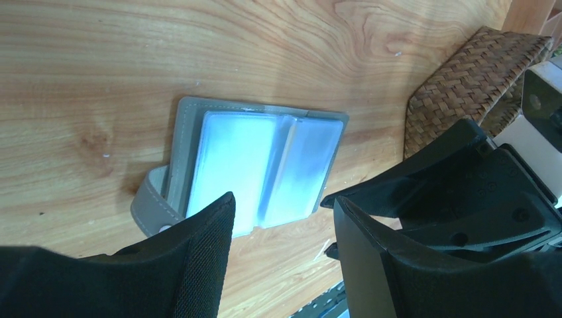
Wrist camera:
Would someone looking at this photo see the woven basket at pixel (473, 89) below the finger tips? no
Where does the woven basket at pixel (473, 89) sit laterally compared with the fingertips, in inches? 8 in right
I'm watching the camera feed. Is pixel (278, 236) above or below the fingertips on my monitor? below
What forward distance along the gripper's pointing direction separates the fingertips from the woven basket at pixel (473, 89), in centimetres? 18 cm
